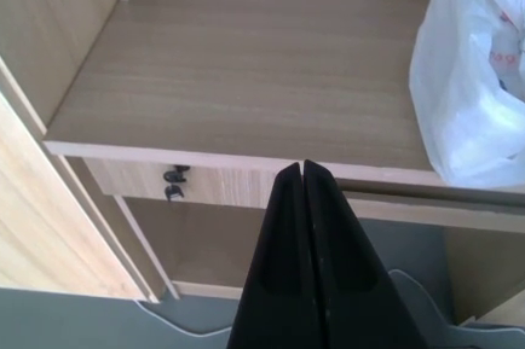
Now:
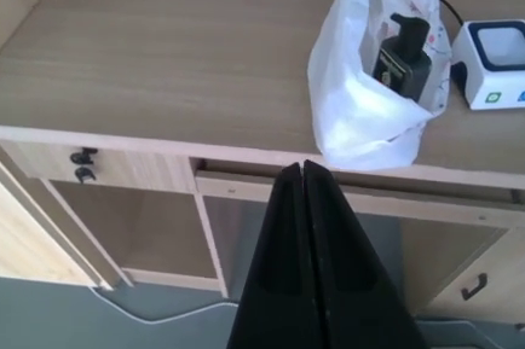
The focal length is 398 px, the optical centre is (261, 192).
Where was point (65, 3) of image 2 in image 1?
[138, 15]
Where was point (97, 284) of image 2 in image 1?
[146, 297]
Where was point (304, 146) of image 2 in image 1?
[413, 163]
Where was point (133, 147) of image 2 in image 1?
[233, 165]
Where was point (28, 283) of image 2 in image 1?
[71, 296]
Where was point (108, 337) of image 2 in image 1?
out of view
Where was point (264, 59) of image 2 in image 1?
[353, 72]
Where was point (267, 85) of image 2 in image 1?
[363, 98]
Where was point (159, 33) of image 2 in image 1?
[240, 45]
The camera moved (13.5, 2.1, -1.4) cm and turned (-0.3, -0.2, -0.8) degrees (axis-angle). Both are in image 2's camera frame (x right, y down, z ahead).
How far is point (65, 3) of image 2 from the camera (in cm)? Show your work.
Same point in image 1: (138, 15)
Lens distortion: small
Corrected for the turn = (138, 15) rotated by (0.3, 0.2, 0.8) degrees = (142, 11)
Shift in x = 142 − 65 = 77 px
Pixels from centre = 142 − 261 = -119 px
Depth = (focal length × move right − pixels from centre × move ahead) / shift = (398 × 13.5 − (-119) × (-1.4)) / 77 = (5373 − 166.6) / 77 = 5206.4 / 77 = 67.6 cm
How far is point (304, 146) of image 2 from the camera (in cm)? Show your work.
Same point in image 1: (413, 163)
Lens distortion: small
Corrected for the turn = (413, 163) rotated by (0.3, 0.2, 0.8) degrees = (415, 163)
Shift in x = 415 − 304 = 111 px
Pixels from centre = 415 − 261 = 154 px
Depth = (focal length × move right − pixels from centre × move ahead) / shift = (398 × 13.5 − 154 × (-1.4)) / 111 = (5373 − (-215.6)) / 111 = 5588.6 / 111 = 50.3 cm
